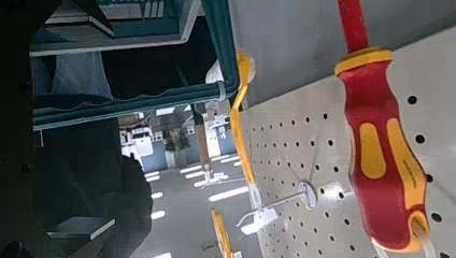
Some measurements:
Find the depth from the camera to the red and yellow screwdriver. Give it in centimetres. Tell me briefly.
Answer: Close to 10.5 cm.
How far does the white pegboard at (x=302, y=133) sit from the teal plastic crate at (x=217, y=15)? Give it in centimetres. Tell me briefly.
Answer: roughly 17.2 cm
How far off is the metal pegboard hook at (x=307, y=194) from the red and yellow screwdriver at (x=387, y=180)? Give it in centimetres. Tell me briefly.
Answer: Roughly 20.4 cm.
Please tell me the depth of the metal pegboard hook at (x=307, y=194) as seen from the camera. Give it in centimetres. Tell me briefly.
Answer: Close to 29.9 cm.
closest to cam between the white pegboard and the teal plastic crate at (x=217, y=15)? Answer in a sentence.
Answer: The teal plastic crate is in front.
